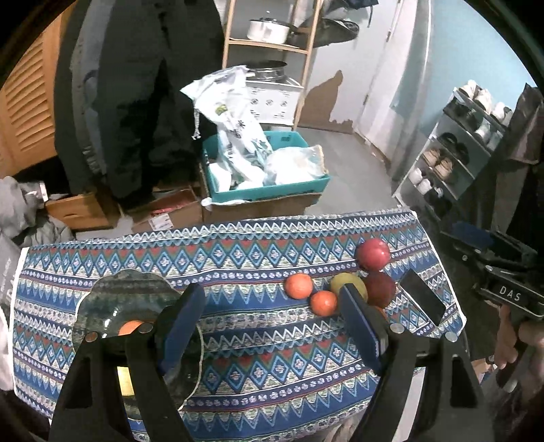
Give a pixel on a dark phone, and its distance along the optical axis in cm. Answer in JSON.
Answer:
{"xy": [423, 301], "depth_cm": 37.4}

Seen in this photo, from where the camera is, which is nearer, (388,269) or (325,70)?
(388,269)

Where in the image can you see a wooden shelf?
[268, 45]

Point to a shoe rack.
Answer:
(452,153)

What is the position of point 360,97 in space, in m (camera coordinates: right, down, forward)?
(0.799, -1.164, 1.450)

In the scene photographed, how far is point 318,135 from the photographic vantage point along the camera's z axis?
1.576 metres

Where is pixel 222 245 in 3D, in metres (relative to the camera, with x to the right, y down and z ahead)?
(-0.086, 0.030, 0.369)

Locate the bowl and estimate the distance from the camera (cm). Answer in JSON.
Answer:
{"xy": [126, 296], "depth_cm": 28.4}

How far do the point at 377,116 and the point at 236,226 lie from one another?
1767mm

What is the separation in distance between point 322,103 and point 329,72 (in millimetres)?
291

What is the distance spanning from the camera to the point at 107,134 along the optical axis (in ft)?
1.108

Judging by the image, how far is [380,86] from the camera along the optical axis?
1286 millimetres

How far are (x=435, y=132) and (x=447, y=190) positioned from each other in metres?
0.338

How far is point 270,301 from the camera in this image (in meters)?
0.342

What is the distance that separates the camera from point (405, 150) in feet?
3.994

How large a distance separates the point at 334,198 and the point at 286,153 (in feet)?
2.045

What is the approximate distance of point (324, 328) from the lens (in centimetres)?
33.2

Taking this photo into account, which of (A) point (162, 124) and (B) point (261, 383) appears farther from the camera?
(A) point (162, 124)

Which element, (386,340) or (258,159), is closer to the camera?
(386,340)

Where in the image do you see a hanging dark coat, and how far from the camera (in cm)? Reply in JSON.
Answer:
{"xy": [143, 102], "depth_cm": 35.3}

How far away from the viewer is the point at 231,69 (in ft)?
1.410

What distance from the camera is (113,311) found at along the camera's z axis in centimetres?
27.3
